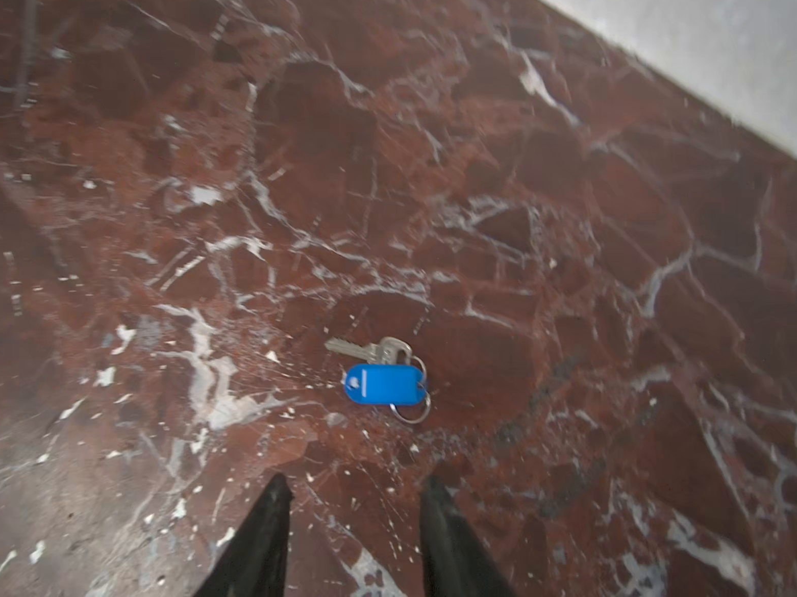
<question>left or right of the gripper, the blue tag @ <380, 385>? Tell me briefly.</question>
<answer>That's right.</answer>
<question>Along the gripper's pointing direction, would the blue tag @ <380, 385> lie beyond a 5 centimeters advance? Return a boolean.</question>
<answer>true</answer>
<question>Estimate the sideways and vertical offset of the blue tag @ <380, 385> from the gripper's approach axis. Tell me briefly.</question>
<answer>Shift 2.1 centimeters right and 5.0 centimeters down.</answer>
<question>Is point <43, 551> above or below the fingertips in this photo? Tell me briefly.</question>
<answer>Point <43, 551> appears below the fingertips in the photo.</answer>
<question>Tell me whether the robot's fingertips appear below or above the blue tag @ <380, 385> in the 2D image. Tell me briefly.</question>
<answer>The robot's fingertips appear below the blue tag @ <380, 385> in the 2D image.</answer>
